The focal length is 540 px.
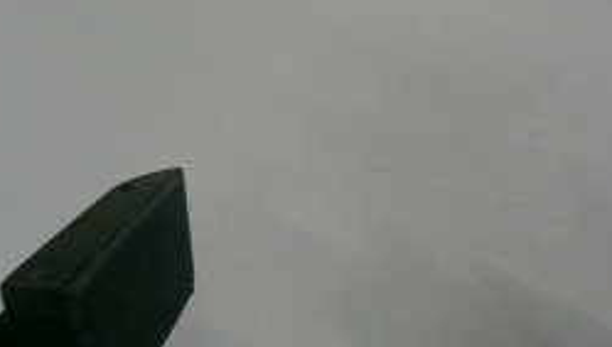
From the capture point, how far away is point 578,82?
155 mm

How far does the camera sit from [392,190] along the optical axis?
0.488 feet

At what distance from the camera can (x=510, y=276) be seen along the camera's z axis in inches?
5.15

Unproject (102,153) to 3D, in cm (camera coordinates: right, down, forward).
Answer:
(-6.3, -0.6, 17.3)

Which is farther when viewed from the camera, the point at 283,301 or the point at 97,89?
the point at 97,89

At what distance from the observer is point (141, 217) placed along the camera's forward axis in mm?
82

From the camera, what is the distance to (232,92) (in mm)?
177

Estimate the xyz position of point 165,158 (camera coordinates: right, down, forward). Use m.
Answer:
(-0.042, -0.004, 0.168)

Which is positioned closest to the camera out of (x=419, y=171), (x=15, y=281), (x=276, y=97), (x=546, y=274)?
(x=15, y=281)

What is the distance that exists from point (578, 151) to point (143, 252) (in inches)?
4.71

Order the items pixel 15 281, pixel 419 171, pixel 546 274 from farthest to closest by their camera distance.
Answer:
pixel 419 171 → pixel 546 274 → pixel 15 281

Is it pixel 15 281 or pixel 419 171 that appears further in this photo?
pixel 419 171

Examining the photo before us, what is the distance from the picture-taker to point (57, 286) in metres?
0.07

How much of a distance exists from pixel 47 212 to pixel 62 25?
80mm

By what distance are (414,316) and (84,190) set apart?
10.4 centimetres

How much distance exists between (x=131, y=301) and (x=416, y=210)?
8.6 centimetres

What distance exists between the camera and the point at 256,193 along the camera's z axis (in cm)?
15.6

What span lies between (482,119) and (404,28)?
1.76 inches

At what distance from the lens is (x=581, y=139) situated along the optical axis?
146 millimetres

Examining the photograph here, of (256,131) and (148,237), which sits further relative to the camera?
(256,131)

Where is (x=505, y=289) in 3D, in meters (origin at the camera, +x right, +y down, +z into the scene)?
(0.050, 0.029, 0.130)

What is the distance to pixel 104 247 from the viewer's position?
0.07m

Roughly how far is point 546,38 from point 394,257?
0.09 m
